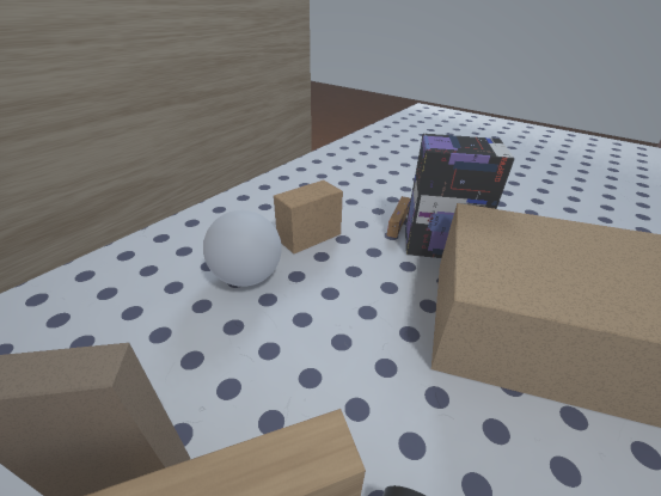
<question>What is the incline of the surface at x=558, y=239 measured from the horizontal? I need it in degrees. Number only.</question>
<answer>0</answer>
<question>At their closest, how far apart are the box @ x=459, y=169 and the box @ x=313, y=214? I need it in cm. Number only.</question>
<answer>7.2</answer>
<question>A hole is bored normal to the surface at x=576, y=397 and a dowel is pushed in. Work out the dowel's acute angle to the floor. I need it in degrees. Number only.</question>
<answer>0</answer>
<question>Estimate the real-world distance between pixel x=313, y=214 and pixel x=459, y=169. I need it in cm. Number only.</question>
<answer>14.0</answer>
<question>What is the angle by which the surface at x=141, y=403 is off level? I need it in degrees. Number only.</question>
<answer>90</answer>
